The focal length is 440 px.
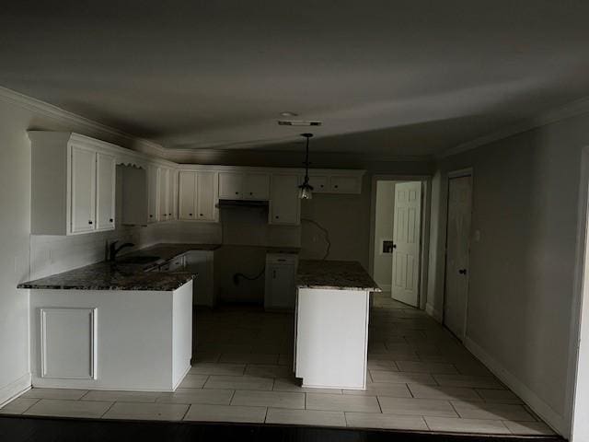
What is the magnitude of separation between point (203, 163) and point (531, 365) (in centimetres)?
524

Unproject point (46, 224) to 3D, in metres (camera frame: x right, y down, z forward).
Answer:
(-2.07, 0.03, 3.66)

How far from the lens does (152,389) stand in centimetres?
372

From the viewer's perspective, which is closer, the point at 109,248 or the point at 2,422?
the point at 2,422

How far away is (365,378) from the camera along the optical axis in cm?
393

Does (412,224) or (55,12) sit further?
(412,224)

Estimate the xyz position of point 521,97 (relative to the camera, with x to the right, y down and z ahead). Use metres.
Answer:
(1.60, -0.87, 3.09)

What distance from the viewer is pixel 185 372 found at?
13.4 feet

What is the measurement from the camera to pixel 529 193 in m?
3.80

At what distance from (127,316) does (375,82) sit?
8.85ft

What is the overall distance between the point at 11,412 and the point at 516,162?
4.70 meters

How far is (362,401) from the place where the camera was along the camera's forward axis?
12.1ft

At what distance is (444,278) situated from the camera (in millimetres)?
6090

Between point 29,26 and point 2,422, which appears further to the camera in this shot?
point 2,422

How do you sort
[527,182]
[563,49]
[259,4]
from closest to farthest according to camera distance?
[259,4], [563,49], [527,182]

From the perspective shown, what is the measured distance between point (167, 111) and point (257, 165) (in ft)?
10.1

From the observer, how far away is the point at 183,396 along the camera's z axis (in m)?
3.64

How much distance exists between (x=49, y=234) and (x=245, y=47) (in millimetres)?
2507

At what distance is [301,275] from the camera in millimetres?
4293

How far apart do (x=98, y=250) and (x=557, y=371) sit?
448 cm

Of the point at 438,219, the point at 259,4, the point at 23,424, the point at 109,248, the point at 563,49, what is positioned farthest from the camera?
the point at 438,219

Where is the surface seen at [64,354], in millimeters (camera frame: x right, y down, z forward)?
(-1923, 1121, 3674)

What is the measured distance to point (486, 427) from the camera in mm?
3289
